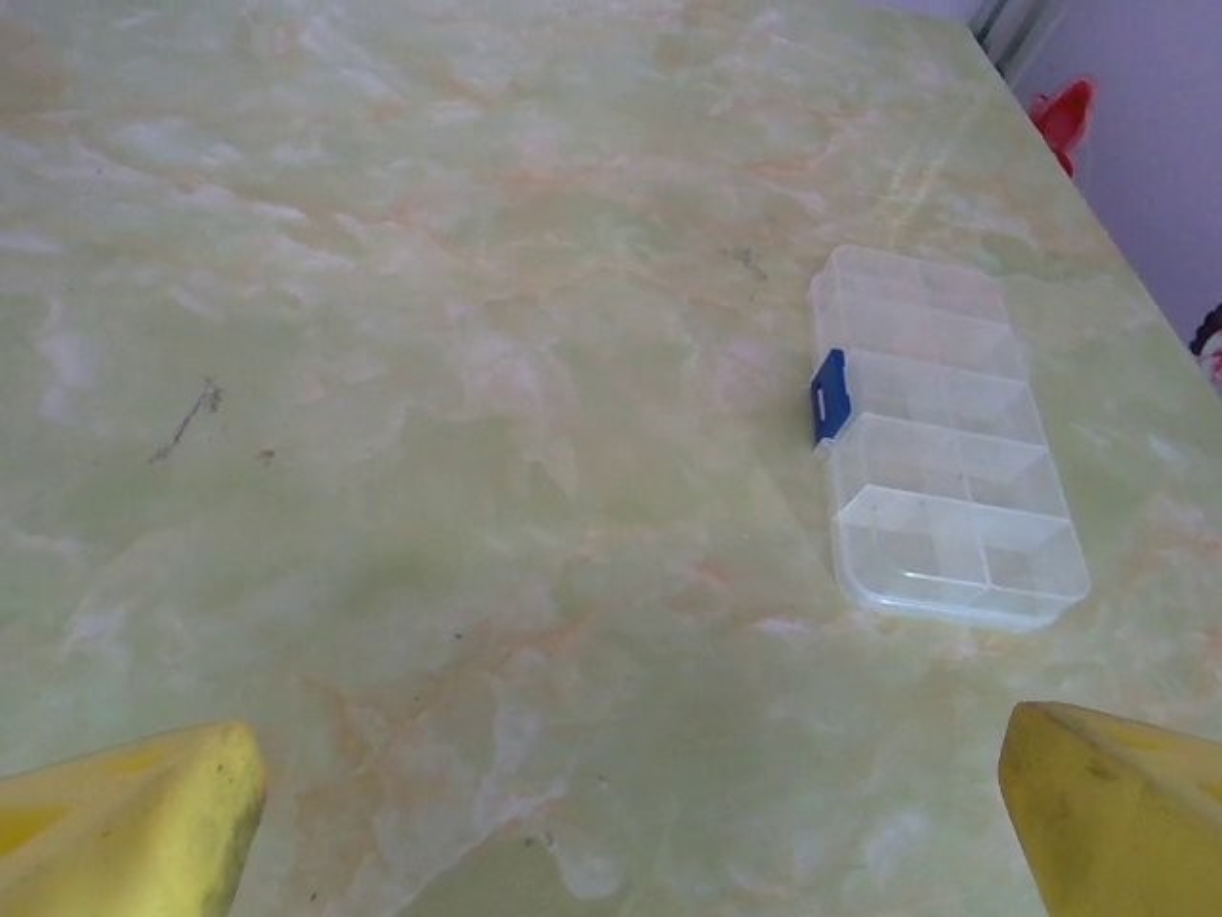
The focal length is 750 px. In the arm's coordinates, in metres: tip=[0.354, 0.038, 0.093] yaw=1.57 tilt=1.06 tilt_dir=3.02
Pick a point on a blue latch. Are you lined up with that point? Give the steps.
Blue latch: pixel (831, 398)
Where the gripper would land if lowered vertically: (557, 845)
Offset right in the picture ≈ 0.078 m
Offset up in the picture ≈ 0.121 m
Picture right, in the arm's axes = (cos(yaw), sin(yaw)) = (cos(1.57), sin(1.57)) = (0.001, 1.000)
Picture up, in the arm's axes = (-sin(yaw), cos(yaw)) = (-1.000, 0.001)
Move = offset right × picture right + offset up × picture up = 0.078 × (0.001, 1.000) + 0.121 × (-1.000, 0.001) = (-0.121, 0.078) m
New position = tip + move = (0.354, 0.038) + (-0.121, 0.078) = (0.233, 0.116) m
Length of the move = √((-0.121)² + 0.078²) = 0.144 m
Lined up (within 0.02 m)? 0.144 ≥ 0.02, so no
